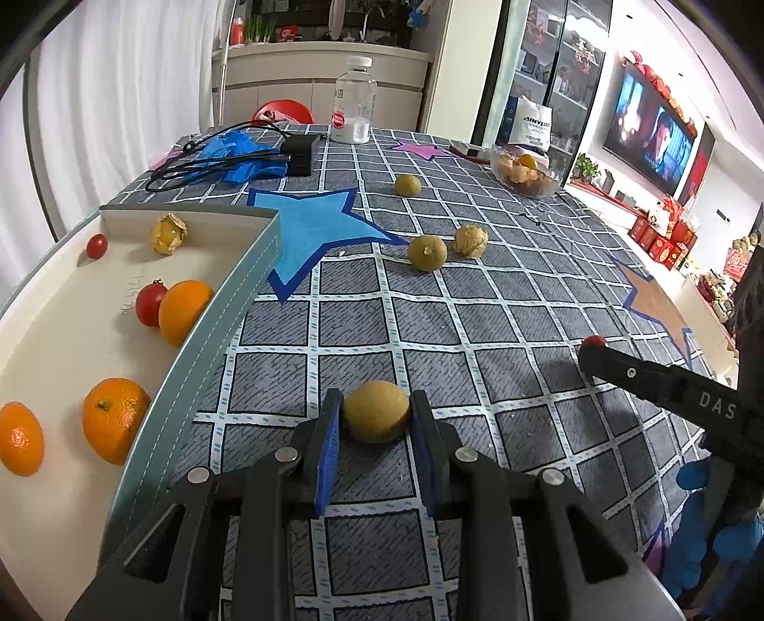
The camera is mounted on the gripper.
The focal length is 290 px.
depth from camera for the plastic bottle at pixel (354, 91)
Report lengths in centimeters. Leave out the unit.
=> 35.6
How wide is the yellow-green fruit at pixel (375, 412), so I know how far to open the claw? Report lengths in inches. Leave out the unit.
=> 1.0
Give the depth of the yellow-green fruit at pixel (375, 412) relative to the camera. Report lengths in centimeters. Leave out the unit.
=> 10.5
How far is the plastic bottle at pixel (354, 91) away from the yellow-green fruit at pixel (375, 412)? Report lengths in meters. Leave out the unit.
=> 0.477
